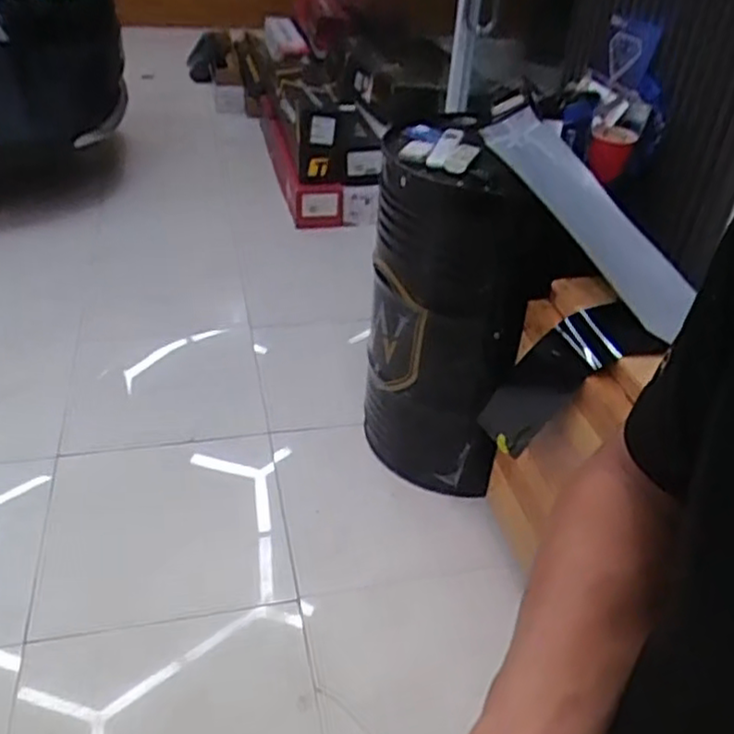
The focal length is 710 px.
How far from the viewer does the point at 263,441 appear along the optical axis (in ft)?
7.338

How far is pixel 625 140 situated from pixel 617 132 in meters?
0.024

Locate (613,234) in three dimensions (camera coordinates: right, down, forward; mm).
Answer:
(533, -287, 1539)

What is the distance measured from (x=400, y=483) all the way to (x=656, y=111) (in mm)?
1109

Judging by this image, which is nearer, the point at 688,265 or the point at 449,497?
the point at 688,265

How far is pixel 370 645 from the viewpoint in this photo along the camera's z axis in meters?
1.651

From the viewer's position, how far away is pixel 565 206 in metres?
1.533

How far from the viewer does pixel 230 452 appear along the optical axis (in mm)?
2151

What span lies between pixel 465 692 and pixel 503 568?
32.0 centimetres

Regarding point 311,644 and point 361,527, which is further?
point 361,527

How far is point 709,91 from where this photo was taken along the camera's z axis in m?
1.447

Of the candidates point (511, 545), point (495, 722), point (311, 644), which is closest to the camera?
point (495, 722)

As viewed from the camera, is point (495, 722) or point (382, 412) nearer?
point (495, 722)

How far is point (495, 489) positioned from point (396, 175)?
833 millimetres

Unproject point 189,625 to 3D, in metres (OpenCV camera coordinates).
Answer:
(-0.425, 0.621, 1.708)

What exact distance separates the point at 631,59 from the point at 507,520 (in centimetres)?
112.7

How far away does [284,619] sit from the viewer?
1.660m

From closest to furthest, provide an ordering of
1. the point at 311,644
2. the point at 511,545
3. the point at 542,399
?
the point at 542,399 → the point at 311,644 → the point at 511,545

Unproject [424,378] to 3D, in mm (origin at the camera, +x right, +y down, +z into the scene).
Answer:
(146, 29, 1794)

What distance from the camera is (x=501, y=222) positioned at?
1.538 metres

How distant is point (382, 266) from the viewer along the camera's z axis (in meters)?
1.660

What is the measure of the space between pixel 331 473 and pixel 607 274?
3.021 feet

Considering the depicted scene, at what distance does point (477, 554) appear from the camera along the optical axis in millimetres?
1808
